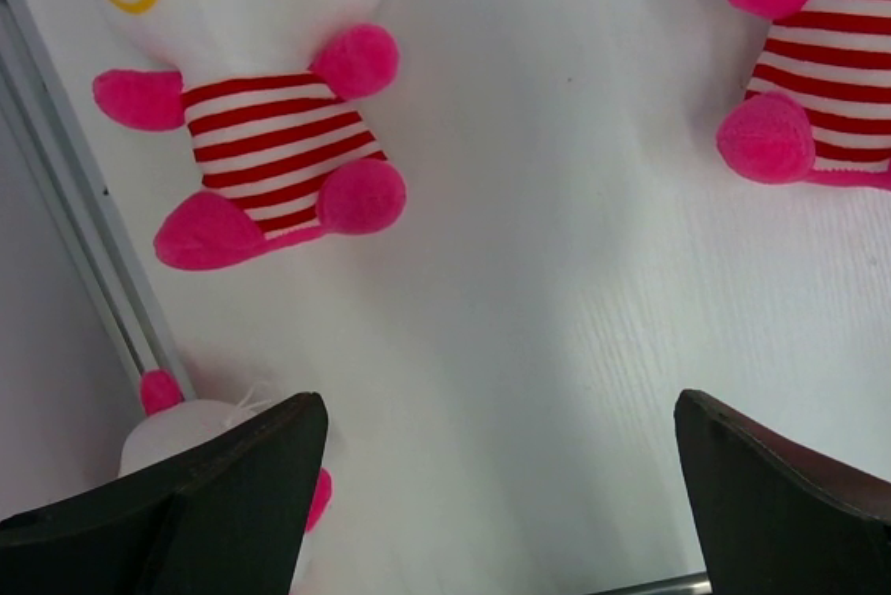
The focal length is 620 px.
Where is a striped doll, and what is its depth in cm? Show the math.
Pixel: (262, 35)
Opposite edges: (107, 112), (366, 97)
Size in pixels = sqrt((366 - 107)^2 + (112 - 97)^2) = 259 px
True size ≈ 11.3 cm
Distance = focal length * true size / size in pixels = 620 * 11.3 / 259 = 27.1 cm
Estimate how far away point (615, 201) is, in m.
0.33
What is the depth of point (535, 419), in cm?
36.5
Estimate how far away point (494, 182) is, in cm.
33.2
